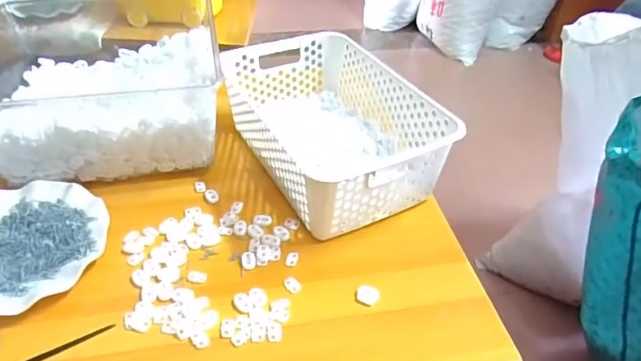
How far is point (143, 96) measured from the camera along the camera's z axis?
2.134 feet

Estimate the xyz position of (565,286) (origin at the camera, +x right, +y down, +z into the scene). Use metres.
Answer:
(0.539, 0.234, 1.025)

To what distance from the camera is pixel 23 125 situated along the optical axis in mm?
546

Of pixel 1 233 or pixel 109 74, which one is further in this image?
pixel 109 74

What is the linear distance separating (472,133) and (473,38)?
87.2 centimetres

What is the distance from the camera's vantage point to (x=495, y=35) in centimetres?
202.5

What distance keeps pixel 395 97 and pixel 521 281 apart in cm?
66.2

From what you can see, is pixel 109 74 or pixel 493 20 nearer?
pixel 109 74

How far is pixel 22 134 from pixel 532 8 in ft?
6.725

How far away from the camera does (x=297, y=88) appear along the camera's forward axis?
0.740m

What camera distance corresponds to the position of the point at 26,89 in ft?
2.220

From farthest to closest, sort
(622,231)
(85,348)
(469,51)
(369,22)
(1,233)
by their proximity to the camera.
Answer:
(369,22)
(469,51)
(622,231)
(1,233)
(85,348)

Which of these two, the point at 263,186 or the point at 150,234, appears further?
the point at 263,186

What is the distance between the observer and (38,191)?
0.569 meters

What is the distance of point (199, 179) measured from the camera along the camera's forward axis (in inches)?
24.32

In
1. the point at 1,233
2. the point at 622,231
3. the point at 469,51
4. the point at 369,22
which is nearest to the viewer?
the point at 1,233

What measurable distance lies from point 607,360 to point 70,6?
123.3cm

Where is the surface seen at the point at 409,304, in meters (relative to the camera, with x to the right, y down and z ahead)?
(0.092, 0.128, 0.481)

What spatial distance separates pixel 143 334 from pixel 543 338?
0.928 metres

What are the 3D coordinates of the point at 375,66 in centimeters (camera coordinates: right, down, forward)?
(7.8, -16.2, 65.9)

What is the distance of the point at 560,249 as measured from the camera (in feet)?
3.390

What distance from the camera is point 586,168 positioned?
3.227 feet

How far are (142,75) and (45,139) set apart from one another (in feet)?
0.600
